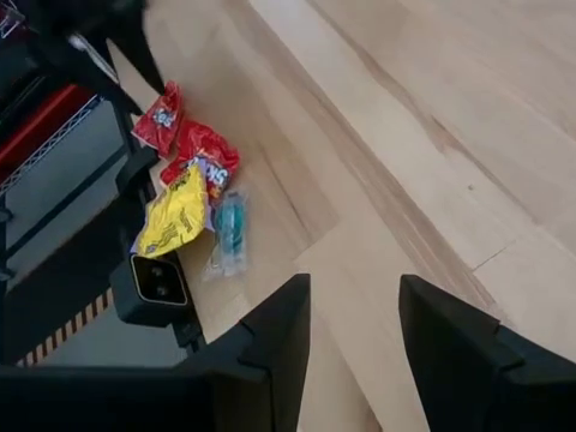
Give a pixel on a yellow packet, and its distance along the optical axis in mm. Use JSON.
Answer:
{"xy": [174, 210], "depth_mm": 326}

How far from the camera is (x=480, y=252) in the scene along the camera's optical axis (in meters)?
0.218

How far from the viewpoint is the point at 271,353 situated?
6.2cm

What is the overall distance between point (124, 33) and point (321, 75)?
18.0 cm

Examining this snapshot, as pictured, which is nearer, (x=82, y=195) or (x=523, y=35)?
(x=523, y=35)

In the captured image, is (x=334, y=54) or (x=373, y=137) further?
(x=334, y=54)

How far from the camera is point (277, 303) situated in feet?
0.274

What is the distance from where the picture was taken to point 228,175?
0.339 metres

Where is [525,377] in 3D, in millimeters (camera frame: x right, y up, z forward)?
(34, -23, 52)

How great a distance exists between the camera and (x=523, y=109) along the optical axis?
0.767 ft

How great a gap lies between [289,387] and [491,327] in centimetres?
4.0

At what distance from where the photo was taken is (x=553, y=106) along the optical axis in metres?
0.225

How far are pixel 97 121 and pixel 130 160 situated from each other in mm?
1931

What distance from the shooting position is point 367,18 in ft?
1.076

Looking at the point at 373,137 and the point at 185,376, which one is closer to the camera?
the point at 185,376

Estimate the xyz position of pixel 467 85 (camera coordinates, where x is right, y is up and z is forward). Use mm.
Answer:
(124, 90, 260)

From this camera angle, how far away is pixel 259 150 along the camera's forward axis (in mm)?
338
